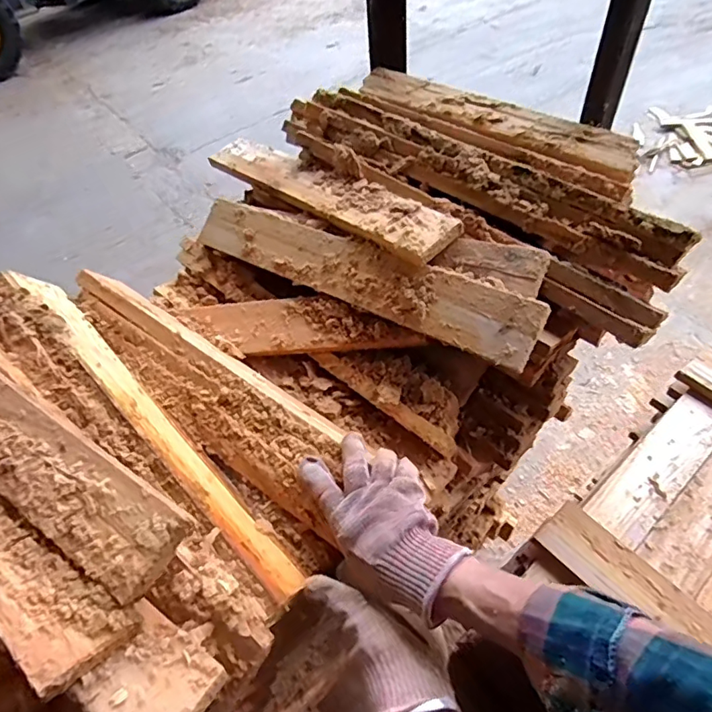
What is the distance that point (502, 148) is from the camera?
2.219 feet

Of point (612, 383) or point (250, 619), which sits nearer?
point (250, 619)

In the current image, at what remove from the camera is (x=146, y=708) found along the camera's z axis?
34.2 cm

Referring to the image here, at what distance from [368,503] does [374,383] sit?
18.8cm

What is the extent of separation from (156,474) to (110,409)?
0.088m

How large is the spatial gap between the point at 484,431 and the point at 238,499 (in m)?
0.309

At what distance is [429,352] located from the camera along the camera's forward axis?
632 mm

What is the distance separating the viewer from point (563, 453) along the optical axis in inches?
84.66

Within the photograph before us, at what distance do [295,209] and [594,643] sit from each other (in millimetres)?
615

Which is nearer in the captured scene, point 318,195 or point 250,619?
point 250,619

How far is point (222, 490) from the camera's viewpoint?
49.4cm

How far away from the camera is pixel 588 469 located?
6.886ft

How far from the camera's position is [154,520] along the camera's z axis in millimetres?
382

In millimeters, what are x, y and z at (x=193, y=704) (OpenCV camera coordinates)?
(-111, 239, 345)

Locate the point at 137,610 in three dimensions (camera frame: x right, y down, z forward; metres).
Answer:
(-0.166, 0.193, 0.383)

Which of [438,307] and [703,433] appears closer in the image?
[438,307]

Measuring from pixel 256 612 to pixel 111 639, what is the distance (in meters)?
0.103

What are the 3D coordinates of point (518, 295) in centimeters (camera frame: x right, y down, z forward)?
(17.3, -6.4, 53.9)

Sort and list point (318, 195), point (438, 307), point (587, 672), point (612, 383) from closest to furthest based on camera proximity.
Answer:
point (587, 672) < point (438, 307) < point (318, 195) < point (612, 383)

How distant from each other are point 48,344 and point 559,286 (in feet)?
1.813

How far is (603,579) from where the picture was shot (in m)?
0.580

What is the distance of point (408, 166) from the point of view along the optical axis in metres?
0.661

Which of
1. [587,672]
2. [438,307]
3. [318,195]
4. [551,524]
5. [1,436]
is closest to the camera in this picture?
[587,672]
